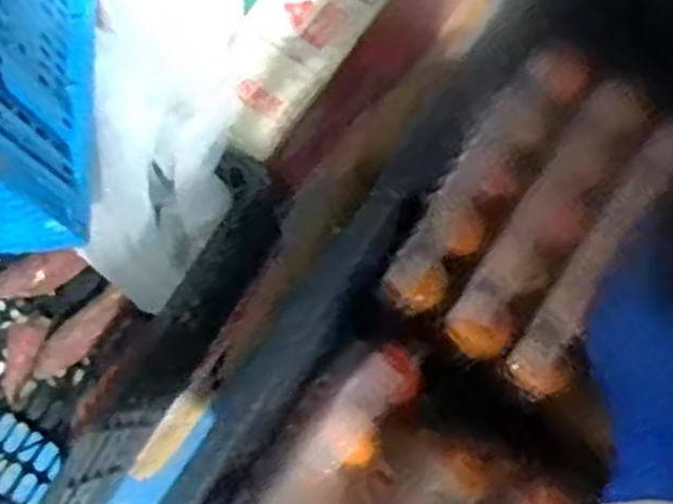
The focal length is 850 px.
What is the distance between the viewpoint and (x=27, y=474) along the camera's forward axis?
1.063 meters

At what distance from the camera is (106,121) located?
2.830 ft

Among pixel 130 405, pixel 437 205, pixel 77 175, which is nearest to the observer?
pixel 437 205

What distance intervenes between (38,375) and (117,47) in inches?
16.65

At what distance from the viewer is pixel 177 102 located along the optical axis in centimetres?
86.7

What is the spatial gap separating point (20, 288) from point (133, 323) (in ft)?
0.545

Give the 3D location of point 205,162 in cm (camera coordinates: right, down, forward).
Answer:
(-13.5, -9.3, 88.5)

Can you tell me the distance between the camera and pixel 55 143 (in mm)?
793

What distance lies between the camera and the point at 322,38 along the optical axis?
937mm

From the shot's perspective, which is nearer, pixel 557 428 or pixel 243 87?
pixel 557 428

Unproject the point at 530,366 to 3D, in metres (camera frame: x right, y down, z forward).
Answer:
(0.123, 0.072, 0.534)

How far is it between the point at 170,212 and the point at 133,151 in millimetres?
84

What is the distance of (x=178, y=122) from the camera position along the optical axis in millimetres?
866

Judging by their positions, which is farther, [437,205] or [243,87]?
[243,87]

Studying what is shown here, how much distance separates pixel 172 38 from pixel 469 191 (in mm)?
452

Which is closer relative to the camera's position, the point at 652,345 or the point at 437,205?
the point at 652,345

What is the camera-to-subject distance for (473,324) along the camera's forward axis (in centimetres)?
53.9

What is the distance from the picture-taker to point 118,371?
1038mm

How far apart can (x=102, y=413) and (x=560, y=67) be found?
690mm

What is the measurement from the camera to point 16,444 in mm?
1072

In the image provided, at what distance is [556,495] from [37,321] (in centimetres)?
73.2

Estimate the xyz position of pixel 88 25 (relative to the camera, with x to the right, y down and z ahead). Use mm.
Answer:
(-252, -232, 871)

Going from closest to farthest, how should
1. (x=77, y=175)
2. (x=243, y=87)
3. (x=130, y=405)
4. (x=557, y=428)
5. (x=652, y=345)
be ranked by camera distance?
(x=652, y=345), (x=557, y=428), (x=77, y=175), (x=243, y=87), (x=130, y=405)
